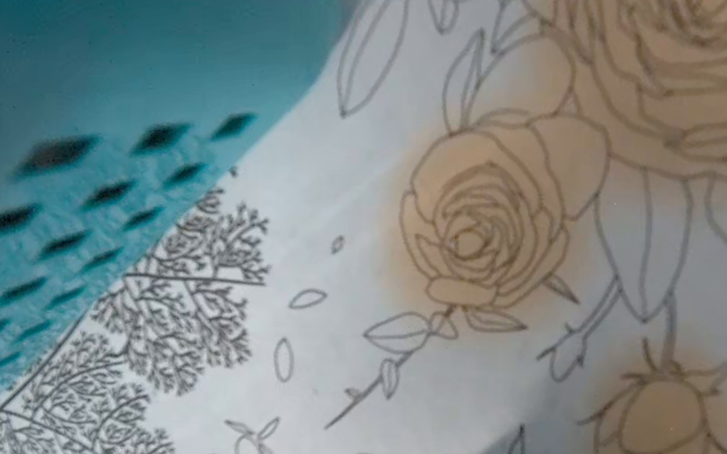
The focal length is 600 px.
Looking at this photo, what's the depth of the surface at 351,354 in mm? Approximately 105 mm.
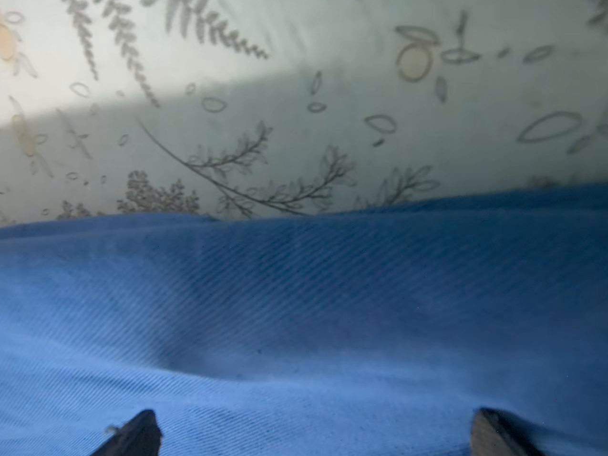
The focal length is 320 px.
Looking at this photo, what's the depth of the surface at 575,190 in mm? Approximately 69 mm.
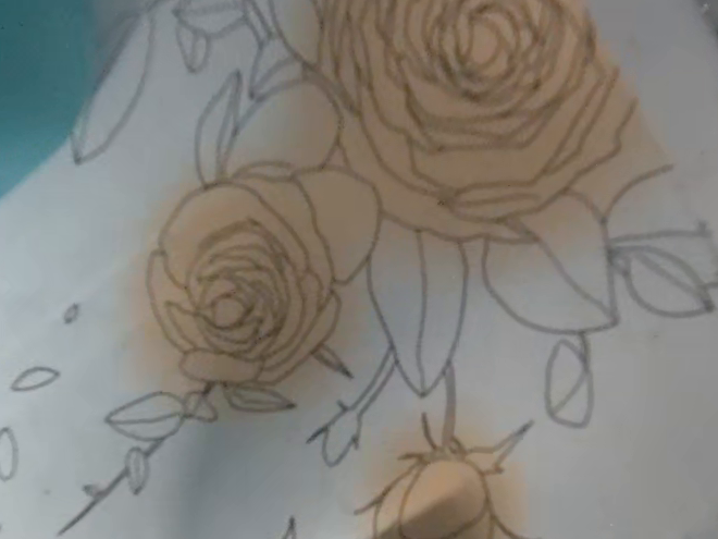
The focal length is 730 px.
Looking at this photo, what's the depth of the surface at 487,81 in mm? Approximately 93 mm.
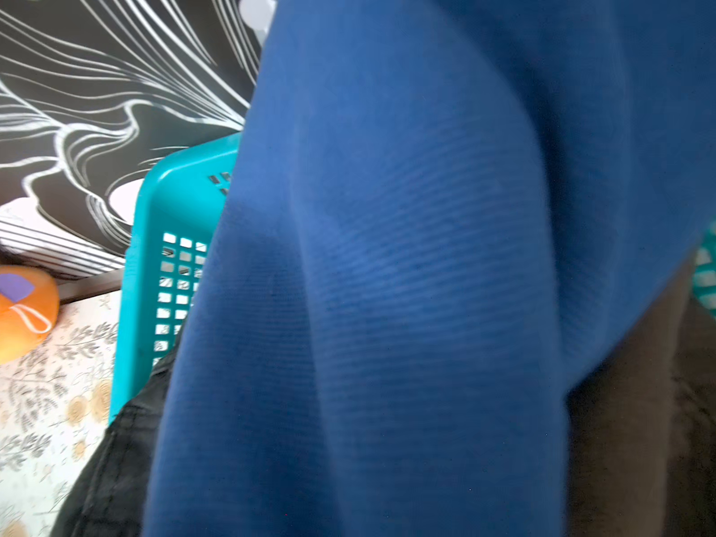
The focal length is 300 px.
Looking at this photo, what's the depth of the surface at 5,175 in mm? Approximately 201 mm.
